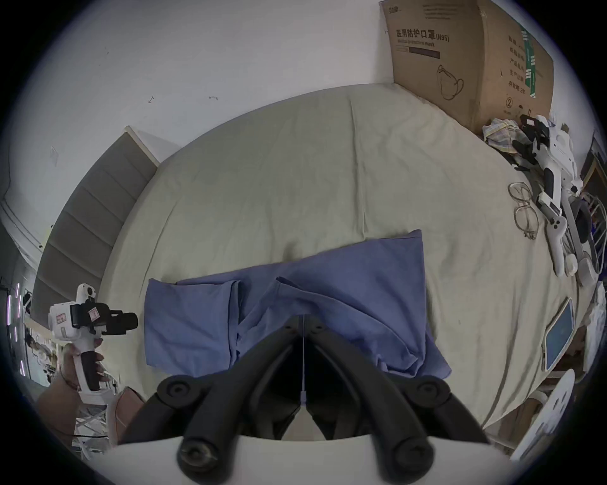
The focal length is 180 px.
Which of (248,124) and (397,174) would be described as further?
(248,124)

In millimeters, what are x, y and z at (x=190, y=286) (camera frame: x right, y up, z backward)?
(-184, -71, -251)

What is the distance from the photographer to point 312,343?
76mm

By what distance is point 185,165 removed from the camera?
0.598 metres

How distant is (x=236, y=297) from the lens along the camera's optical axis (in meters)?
0.215

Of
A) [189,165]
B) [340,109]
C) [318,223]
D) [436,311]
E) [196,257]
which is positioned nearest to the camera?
[436,311]

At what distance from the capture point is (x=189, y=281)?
271 mm

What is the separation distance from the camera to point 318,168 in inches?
12.95

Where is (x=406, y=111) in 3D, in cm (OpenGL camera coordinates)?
(31.3, 40.1, -39.2)

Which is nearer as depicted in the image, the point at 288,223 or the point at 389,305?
the point at 389,305

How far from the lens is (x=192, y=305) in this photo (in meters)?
0.223

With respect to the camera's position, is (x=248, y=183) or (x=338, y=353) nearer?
(x=338, y=353)

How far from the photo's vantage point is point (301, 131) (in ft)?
1.430

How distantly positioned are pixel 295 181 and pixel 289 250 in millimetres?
147

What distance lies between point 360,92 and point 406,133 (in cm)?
41.0

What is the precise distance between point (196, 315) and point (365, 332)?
222 millimetres

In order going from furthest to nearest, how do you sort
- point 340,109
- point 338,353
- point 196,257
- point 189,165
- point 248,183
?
point 189,165 → point 340,109 → point 248,183 → point 196,257 → point 338,353

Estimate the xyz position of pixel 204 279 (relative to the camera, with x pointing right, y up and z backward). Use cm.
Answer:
(-16.4, -6.1, -26.3)

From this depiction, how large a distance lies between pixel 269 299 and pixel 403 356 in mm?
162

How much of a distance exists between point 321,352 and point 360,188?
26.2 cm

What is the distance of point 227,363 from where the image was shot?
173 millimetres

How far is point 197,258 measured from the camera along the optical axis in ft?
0.975

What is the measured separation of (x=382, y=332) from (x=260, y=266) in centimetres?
17.6
